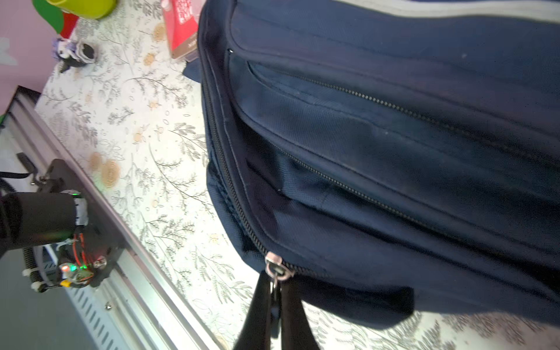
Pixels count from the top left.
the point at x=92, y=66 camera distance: 322 mm
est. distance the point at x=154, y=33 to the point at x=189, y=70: 102 mm
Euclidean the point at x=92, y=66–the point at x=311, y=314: 461 mm
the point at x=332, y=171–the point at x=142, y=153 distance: 270 mm
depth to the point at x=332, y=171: 94 mm
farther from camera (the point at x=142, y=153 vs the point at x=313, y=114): the point at x=142, y=153
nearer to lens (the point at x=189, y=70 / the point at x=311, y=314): the point at x=311, y=314
